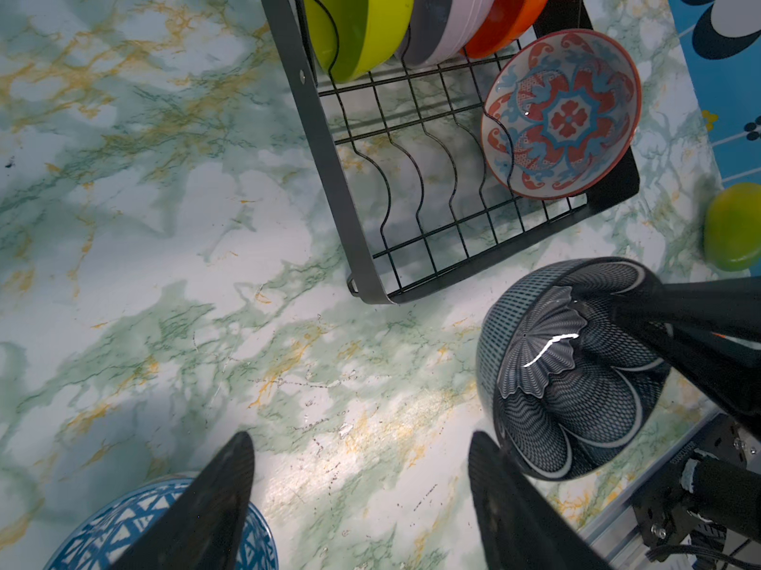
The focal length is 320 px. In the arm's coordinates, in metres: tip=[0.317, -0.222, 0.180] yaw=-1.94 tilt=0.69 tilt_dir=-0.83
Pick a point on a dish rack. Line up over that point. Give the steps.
Dish rack: at (326, 162)
Going straight down, the gripper lands at: (282, 366)
Offset right in the image ~ 0.020 m
Offset up in the image ~ 0.136 m
Image right, in the arm's axes = (cos(yaw), sin(yaw)) = (cos(-1.94), sin(-1.94)) = (-0.361, -0.933)
Image up, in the arm's axes = (-sin(yaw), cos(yaw)) = (0.933, -0.361)
Move = offset right * image right + offset up * image up = 0.020 * (-0.361, -0.933) + 0.136 * (0.933, -0.361) = (0.120, -0.068) m
New position = tip + move = (0.317, -0.222) + (0.120, -0.068) = (0.437, -0.290) m
Length of the move = sqrt(0.120**2 + (-0.068)**2) = 0.138 m
Lined up before moving (within 0.02 m)? 0.138 >= 0.02, so no
